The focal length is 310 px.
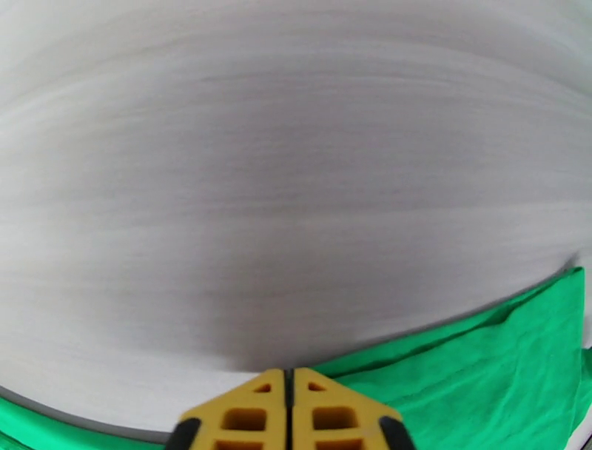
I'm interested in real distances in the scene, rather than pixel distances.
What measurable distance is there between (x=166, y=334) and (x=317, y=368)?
5.3cm

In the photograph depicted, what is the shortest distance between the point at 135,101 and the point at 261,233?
58 millimetres

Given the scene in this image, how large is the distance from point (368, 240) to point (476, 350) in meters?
0.069

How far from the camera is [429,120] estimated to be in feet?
0.286

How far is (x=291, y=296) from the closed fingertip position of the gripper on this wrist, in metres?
0.029

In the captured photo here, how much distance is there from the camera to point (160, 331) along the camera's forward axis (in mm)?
95

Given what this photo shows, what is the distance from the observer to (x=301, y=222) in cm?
9.1

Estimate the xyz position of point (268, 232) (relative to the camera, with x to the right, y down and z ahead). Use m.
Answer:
(-0.008, 0.001, 0.091)

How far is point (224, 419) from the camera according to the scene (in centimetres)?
6.3

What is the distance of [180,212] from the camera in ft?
0.291

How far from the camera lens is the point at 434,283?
0.315 ft

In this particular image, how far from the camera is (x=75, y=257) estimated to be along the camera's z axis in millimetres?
89

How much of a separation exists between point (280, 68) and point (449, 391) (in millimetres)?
136

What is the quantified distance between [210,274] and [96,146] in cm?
5.8

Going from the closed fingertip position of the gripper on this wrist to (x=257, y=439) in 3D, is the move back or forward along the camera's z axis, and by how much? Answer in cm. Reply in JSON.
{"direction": "back", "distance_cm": 3.5}

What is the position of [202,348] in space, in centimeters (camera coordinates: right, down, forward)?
(-3.1, 4.1, 9.6)

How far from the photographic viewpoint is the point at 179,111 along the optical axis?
0.084 meters

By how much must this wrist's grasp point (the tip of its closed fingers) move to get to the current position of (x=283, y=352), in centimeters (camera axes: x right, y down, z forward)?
(-0.6, -0.8, 0.8)

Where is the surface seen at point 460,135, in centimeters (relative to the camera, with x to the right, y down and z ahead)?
(5.5, -3.1, 8.8)

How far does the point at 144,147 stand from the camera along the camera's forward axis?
85 mm

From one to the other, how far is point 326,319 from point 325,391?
26mm

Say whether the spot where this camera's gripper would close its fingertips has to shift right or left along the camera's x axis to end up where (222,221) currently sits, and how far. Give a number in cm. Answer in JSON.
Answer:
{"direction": "left", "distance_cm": 2.3}
